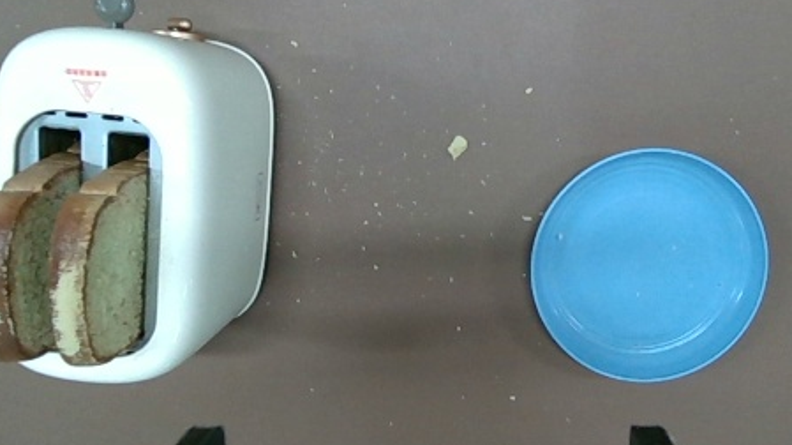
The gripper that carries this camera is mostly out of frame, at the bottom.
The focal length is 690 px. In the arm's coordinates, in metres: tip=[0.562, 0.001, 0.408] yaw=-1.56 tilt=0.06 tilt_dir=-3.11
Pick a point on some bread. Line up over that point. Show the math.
Bread: pixel (11, 237)
Going straight down, the gripper lands at: (461, 182)
Gap right in the picture ≈ -0.229 m
Gap up in the picture ≈ 0.010 m, after correcting for the viewing angle (in raw pixels, the point is below the landing spot)
Picture right, in the arm's axes = (cos(yaw), sin(yaw)) = (cos(-1.56), sin(-1.56)) = (0.011, -1.000)
Picture up, in the arm's axes = (-sin(yaw), cos(yaw)) = (1.000, 0.011)
Move = gap right * picture right + gap up * picture up = -0.229 * (0.011, -1.000) + 0.010 * (1.000, 0.011) = (0.007, 0.229) m
Target = tip + move = (0.562, 0.001) + (0.007, 0.229) = (0.569, 0.230) m
Distance to move = sqrt(0.007^2 + 0.229^2) = 0.229 m
Already lined up (within 0.02 m)? 0.229 >= 0.02, so no
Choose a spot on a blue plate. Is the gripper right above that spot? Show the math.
Blue plate: pixel (650, 258)
Going straight down, the gripper lands at: (461, 182)
Gap right in the picture ≈ 0.159 m
Gap up in the picture ≈ -0.068 m
Picture right, in the arm's axes = (cos(yaw), sin(yaw)) = (cos(-1.56), sin(-1.56)) = (0.011, -1.000)
Picture up, in the arm's axes = (-sin(yaw), cos(yaw)) = (1.000, 0.011)
Move = gap right * picture right + gap up * picture up = 0.159 * (0.011, -1.000) + (-0.068) * (1.000, 0.011) = (-0.066, -0.160) m
Target = tip + move = (0.562, 0.001) + (-0.066, -0.160) = (0.496, -0.159) m
Distance to move = sqrt((-0.066)^2 + (-0.160)^2) = 0.173 m
Lined up (within 0.02 m)? 0.173 >= 0.02, so no
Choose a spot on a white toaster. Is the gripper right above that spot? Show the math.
White toaster: pixel (175, 94)
Going straight down, the gripper lands at: (461, 182)
Gap right in the picture ≈ -0.165 m
Gap up in the picture ≈ 0.081 m
Picture right, in the arm's axes = (cos(yaw), sin(yaw)) = (cos(-1.56), sin(-1.56)) = (0.011, -1.000)
Picture up, in the arm's axes = (-sin(yaw), cos(yaw)) = (1.000, 0.011)
Move = gap right * picture right + gap up * picture up = -0.165 * (0.011, -1.000) + 0.081 * (1.000, 0.011) = (0.079, 0.166) m
Target = tip + move = (0.562, 0.001) + (0.079, 0.166) = (0.641, 0.167) m
Distance to move = sqrt(0.079^2 + 0.166^2) = 0.184 m
Lined up (within 0.02 m)? 0.184 >= 0.02, so no
